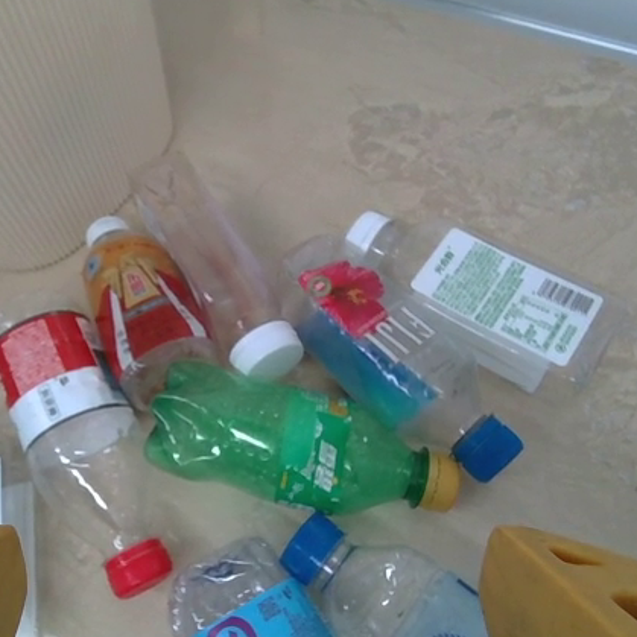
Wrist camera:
### Suppose the close bottle at pixel x=399, y=611 and the green bottle at pixel x=288, y=444 swapped positions. From the camera's view, which side of the green bottle at pixel x=288, y=444 would the close bottle at pixel x=399, y=611 sit on, right or left?
left

### Of the two upright gridlines in a rule-of-thirds overlay, which one, right or left, is more distant from the red cap at pixel x=142, y=566?
right

### Cutting a strip off one side of this photo to lose the close bottle at pixel x=399, y=611 but keep the red cap at pixel x=142, y=566, which side should I cut, right or left?
right

### Once the picture is rotated 180 degrees, which would have the larger top-origin y pixel value, the green bottle at pixel x=288, y=444 or the close bottle at pixel x=399, y=611?
the green bottle

